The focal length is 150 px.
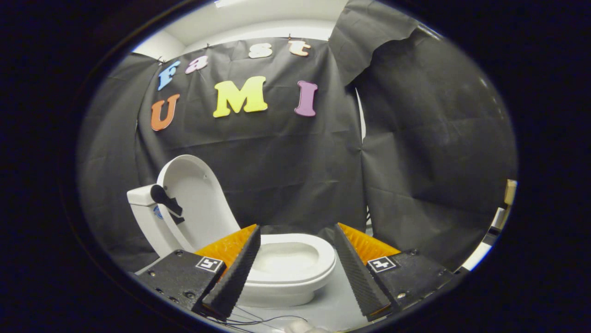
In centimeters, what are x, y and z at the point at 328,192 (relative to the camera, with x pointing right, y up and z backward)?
(21.4, -20.3, -110.0)

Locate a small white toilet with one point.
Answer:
[286, 273]

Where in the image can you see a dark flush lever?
(164, 198)

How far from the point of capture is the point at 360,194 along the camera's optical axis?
1008mm

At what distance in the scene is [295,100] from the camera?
0.958m

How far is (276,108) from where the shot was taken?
94.5cm

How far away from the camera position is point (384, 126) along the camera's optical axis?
2.234 feet

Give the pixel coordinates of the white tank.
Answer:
(141, 196)

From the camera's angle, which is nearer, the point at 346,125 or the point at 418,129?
the point at 418,129

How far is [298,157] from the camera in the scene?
3.453ft

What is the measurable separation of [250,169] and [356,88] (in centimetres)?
98.9

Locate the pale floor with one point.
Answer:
(342, 305)

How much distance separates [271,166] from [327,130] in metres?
0.502

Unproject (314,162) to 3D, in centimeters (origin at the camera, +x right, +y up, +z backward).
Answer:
(10.8, 5.1, -107.3)

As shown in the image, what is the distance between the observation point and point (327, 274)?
330 mm

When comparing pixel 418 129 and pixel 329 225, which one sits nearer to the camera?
pixel 418 129

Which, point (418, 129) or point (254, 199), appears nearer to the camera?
point (418, 129)

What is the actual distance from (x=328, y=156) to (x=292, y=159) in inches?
10.44

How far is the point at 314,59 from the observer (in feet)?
2.977

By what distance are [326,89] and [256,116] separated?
1.879 feet

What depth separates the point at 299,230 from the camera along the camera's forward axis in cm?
113.1
